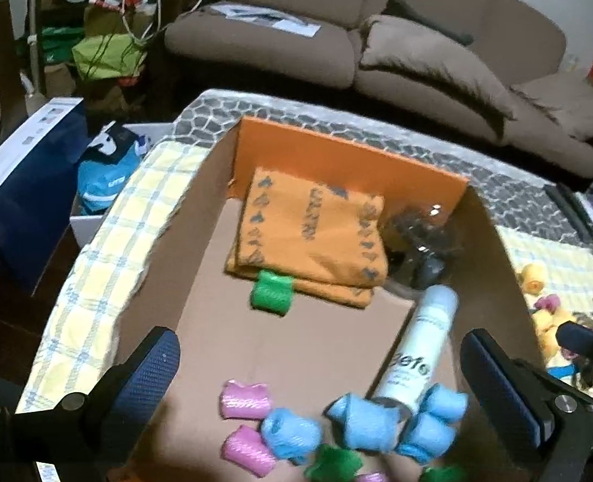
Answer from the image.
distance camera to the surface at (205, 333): 0.239 m.
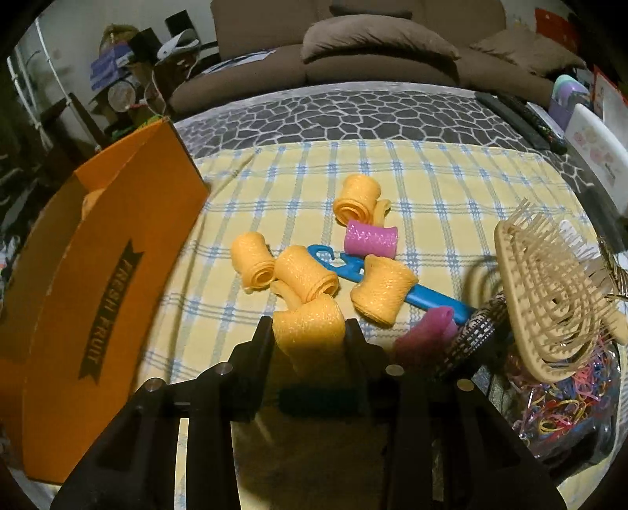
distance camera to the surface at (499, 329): 0.077 m.
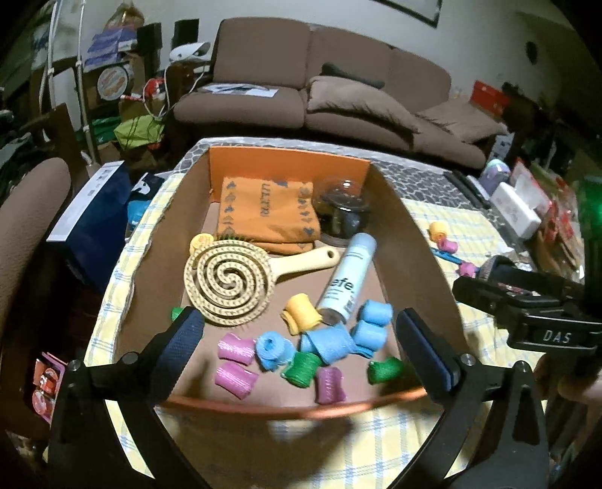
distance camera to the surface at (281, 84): 1.227 m.
